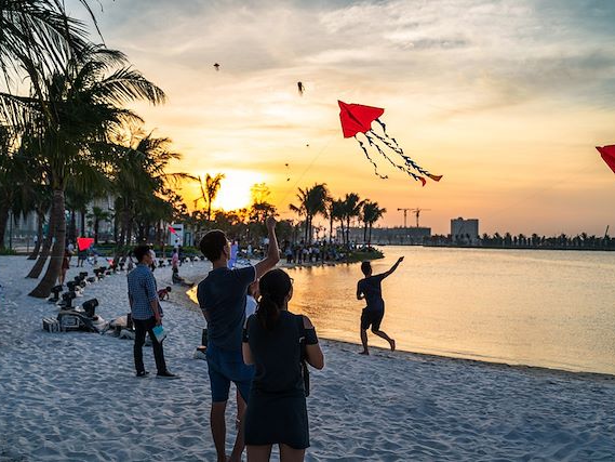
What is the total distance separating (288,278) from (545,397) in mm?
5994

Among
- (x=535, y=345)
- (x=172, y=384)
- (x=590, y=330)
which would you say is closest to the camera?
(x=172, y=384)

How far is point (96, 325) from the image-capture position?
10495 millimetres

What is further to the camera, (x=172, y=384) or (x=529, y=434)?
(x=172, y=384)

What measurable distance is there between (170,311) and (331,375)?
819 centimetres

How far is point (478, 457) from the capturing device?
508cm

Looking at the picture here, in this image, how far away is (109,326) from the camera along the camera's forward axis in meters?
10.5

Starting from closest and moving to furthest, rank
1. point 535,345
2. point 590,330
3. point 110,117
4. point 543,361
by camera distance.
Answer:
point 110,117 < point 543,361 < point 535,345 < point 590,330

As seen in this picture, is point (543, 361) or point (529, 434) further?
point (543, 361)

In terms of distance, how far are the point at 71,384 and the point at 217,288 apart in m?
4.04

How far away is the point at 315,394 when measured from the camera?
22.9ft

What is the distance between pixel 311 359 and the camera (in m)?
3.03

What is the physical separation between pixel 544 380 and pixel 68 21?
8453 millimetres

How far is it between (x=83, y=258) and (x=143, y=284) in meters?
28.8

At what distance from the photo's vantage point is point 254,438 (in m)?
2.91

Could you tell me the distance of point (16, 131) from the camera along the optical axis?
5006 mm

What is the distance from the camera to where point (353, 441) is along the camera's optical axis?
5.26 meters

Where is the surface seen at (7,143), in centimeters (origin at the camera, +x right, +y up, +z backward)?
(-327, 95, -593)

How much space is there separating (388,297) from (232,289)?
22422 mm

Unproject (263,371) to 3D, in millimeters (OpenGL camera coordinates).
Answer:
(-241, -763, -2978)

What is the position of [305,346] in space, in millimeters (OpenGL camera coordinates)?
(-12, -641, -3041)

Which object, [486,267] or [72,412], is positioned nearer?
[72,412]

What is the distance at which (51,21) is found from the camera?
13.8 feet
